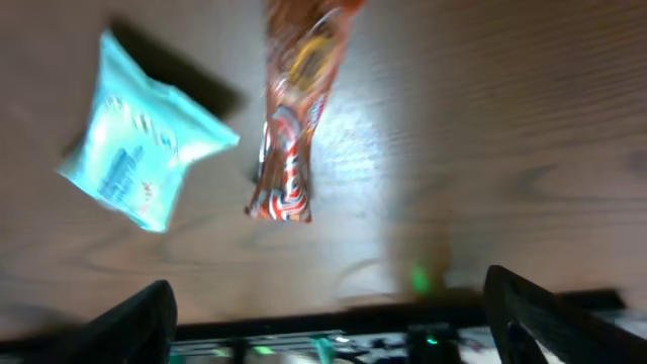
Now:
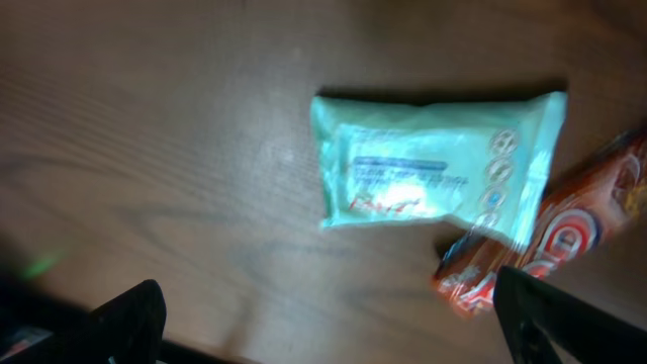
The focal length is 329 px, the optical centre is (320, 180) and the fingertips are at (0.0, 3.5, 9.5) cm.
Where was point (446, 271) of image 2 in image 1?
[252, 202]
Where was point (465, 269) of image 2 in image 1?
[258, 195]
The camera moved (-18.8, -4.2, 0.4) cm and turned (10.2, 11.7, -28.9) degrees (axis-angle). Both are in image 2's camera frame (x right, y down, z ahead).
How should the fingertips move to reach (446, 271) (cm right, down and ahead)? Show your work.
Match in image 1: (252, 202)
Lens distortion: small
Without the rotation = (252, 202) rotated by (-10.2, -11.7, 28.9) degrees = (161, 206)
Disparity in x = 161 - 446 = -285 px
Pixels from centre = 161 - 320 = -159 px
Depth = (focal length * move right - pixels from centre * move ahead) / disparity = (329 * (-18.8) - (-159) * 0.4) / (-285) = (-6185.2 - (-63.6)) / (-285) = -6121.6 / (-285) = 21.5 cm
Right of the camera = (x - centre x) * depth / focal length = (446 - 320) * 21.5 / 329 = 8.2 cm
Down from the camera = (y - centre y) * depth / focal length = (271 - 180) * 21.5 / 329 = 5.9 cm
Offset = (right, down, depth) - fingertips = (8.2, 5.9, 21.5) - (0.0, 3.5, 9.5) = (8.2, 2.4, 12.0) cm
Between the fingers? no
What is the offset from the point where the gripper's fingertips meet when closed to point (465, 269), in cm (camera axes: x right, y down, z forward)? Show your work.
Match in image 1: (258, 195)
Lens distortion: small
Without the rotation = (258, 195) rotated by (-10.2, -11.7, 28.9) degrees = (171, 203)
Disparity in x = 171 - 465 = -294 px
Pixels from centre = 171 - 320 = -149 px
Depth = (focal length * move right - pixels from centre * move ahead) / disparity = (329 * (-18.8) - (-149) * 0.4) / (-294) = (-6185.2 - (-59.6)) / (-294) = -6125.6 / (-294) = 20.8 cm
Right of the camera = (x - centre x) * depth / focal length = (465 - 320) * 20.8 / 329 = 9.2 cm
Down from the camera = (y - centre y) * depth / focal length = (269 - 180) * 20.8 / 329 = 5.6 cm
Offset = (right, down, depth) - fingertips = (9.2, 5.6, 20.8) - (0.0, 3.5, 9.5) = (9.2, 2.1, 11.3) cm
Between the fingers? no
